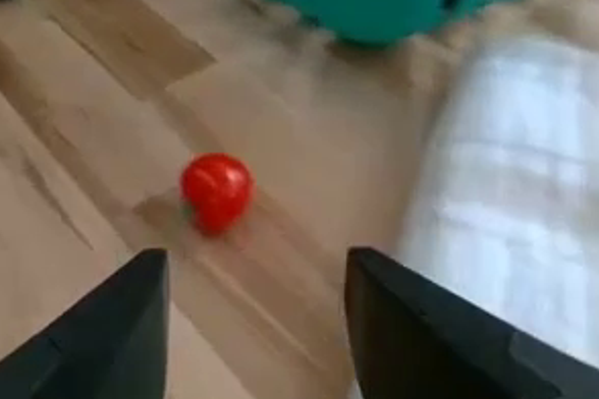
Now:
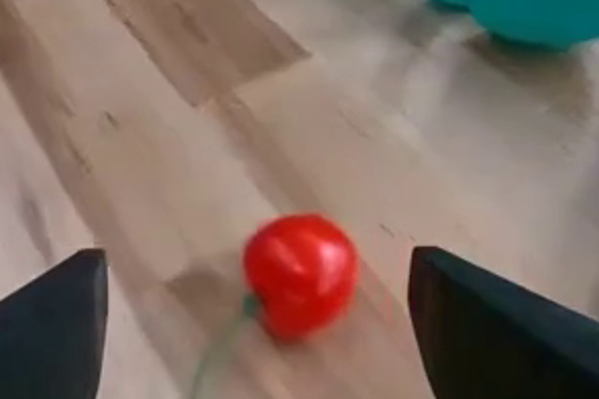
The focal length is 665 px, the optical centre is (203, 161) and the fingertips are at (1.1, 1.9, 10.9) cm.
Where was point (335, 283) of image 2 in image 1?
[238, 194]
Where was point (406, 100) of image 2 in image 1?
[285, 86]
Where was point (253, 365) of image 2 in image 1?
[192, 250]
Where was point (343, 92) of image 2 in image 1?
[241, 83]
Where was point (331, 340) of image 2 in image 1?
[238, 231]
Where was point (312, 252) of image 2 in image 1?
[221, 175]
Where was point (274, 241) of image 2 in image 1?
[196, 170]
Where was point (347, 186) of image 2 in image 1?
[247, 141]
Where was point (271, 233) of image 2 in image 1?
[195, 166]
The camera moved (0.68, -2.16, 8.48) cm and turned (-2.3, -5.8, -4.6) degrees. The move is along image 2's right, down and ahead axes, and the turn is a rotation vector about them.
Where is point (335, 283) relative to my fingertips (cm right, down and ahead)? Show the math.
Match in image 1: (238, 194)
Lens distortion: small
Without the rotation = (238, 194) rotated by (2.3, 5.8, 4.6) degrees = (304, 173)
Parallax in y = 173 - 283 = -110 px
Pixels from centre = 173 - 161 = 12 px
Depth = (focal length × move down - pixels from centre × move ahead) / parallax = (665 × (-2.16) - 12 × 8.48) / (-110) = (-1436.4 - 101.76) / (-110) = -1538.16 / (-110) = 14.0 cm
Right of the camera = (x - centre x) × depth / focal length = (335 - 203) × 14.0 / 665 = 2.8 cm
Down from the camera = (y - centre y) × depth / focal length = (283 - 161) × 14.0 / 665 = 2.6 cm
From the fingertips = (right, down, depth) - fingertips = (2.8, 2.6, 14.0) - (1.1, 1.9, 10.9) = (1.7, 0.7, 3.1) cm
Between the fingers? no
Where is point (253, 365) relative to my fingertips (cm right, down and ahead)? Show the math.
Match in image 1: (192, 250)
Lens distortion: small
Without the rotation = (192, 250) rotated by (2.3, 5.8, 4.6) degrees = (253, 225)
Parallax in y = 225 - 365 = -140 px
Pixels from centre = 225 - 161 = 64 px
Depth = (focal length × move down - pixels from centre × move ahead) / parallax = (665 × (-2.16) - 64 × 8.48) / (-140) = (-1436.4 - 542.72) / (-140) = -1979.12 / (-140) = 14.1 cm
Right of the camera = (x - centre x) × depth / focal length = (253 - 203) × 14.1 / 665 = 1.1 cm
Down from the camera = (y - centre y) × depth / focal length = (365 - 161) × 14.1 / 665 = 4.3 cm
From the fingertips = (right, down, depth) - fingertips = (1.1, 4.3, 14.1) - (1.1, 1.9, 10.9) = (0.0, 2.4, 3.2) cm
Between the fingers? no
